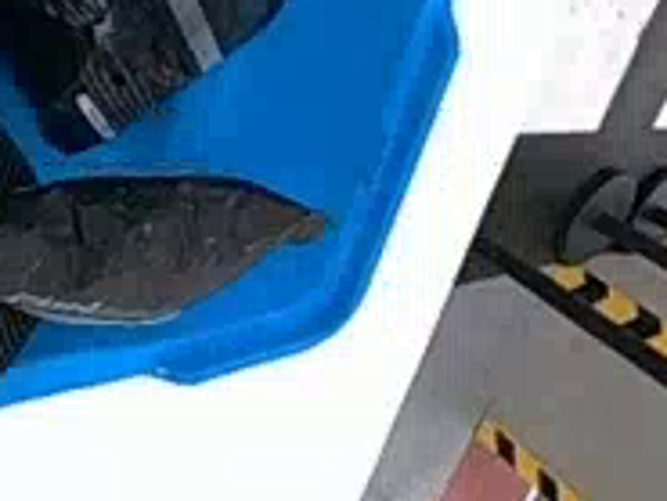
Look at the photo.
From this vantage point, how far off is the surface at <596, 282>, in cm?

Roughly 247.1 cm from the viewpoint.

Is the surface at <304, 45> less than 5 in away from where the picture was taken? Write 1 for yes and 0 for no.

0

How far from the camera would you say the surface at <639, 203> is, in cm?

The depth is 261.9 cm.

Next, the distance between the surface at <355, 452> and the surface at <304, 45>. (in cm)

About 33.9 cm.

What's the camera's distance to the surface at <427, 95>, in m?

I'd estimate 0.247 m.

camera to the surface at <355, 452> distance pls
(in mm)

The depth is 529 mm.

